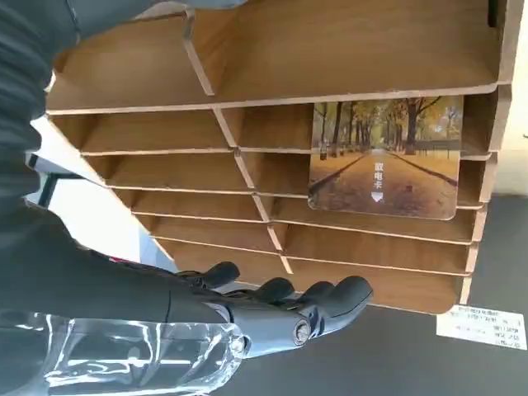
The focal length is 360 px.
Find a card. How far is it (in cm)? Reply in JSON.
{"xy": [386, 142], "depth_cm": 13.1}
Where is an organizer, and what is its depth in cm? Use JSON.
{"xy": [184, 94], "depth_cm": 14.5}
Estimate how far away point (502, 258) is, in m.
0.330
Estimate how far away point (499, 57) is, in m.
0.099
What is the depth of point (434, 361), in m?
0.291
